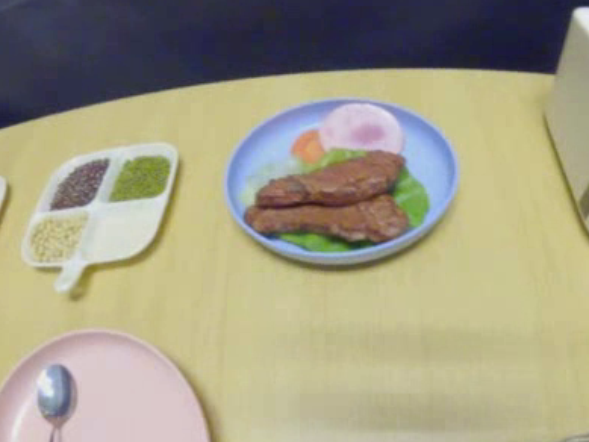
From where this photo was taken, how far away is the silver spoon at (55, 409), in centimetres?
The silver spoon at (55, 409) has a depth from the camera of 33.2 cm.

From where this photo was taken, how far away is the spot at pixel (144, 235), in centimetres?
The spot at pixel (144, 235) has a depth from the camera of 44.1 cm.

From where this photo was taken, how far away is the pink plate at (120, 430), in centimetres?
The pink plate at (120, 430) has a depth from the camera of 32.2 cm.

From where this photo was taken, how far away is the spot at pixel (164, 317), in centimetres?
The spot at pixel (164, 317) has a depth from the camera of 39.5 cm.

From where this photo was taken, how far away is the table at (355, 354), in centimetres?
The table at (355, 354) has a depth from the camera of 34.3 cm.

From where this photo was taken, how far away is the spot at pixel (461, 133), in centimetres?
The spot at pixel (461, 133) has a depth from the camera of 49.1 cm.

